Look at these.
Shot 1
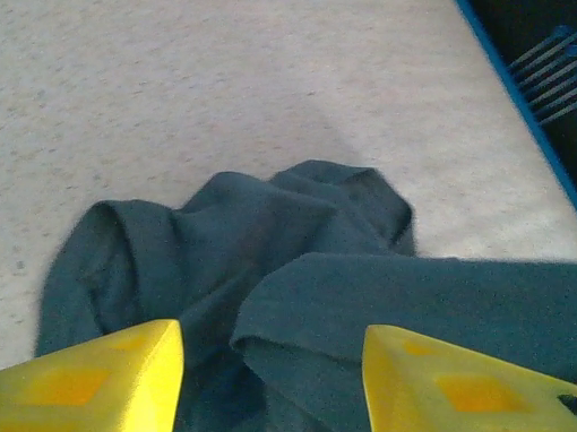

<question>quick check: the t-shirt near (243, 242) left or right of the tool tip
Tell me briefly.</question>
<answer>Left for the t-shirt near (243, 242).</answer>
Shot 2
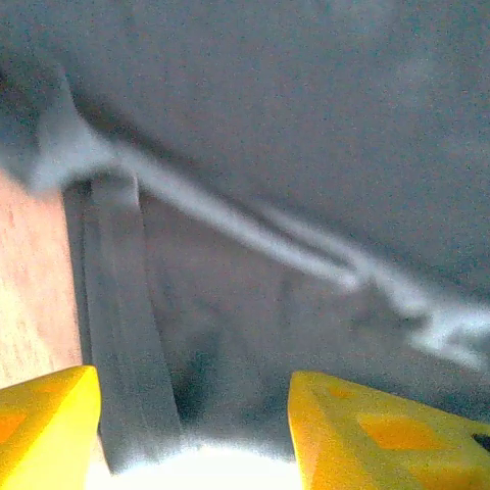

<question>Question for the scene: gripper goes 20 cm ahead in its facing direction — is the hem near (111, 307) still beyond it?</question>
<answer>no</answer>
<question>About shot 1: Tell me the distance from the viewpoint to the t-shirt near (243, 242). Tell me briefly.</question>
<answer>30.0 cm or so.</answer>
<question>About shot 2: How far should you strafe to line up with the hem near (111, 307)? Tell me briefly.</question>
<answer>I'd say 4.2 cm left.</answer>
